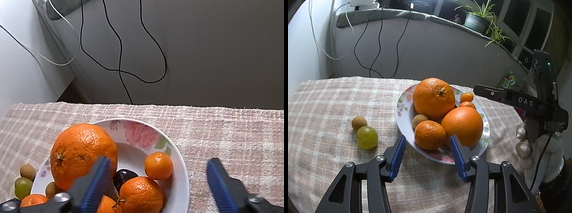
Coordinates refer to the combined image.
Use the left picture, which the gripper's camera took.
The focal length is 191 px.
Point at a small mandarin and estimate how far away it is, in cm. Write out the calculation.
Position in the image: (159, 165)
Opposite edges: (144, 166), (173, 166)
Size in pixels = 173 - 144 = 29 px
Physical size ~ 2.3 cm
Distance = focal length * physical size / size in pixels = 191 * 2.3 / 29 = 15.1 cm
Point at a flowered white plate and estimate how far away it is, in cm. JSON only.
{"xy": [180, 194], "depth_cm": 14.0}
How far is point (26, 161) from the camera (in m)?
0.27
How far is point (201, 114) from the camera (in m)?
0.23
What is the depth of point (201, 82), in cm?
55.5
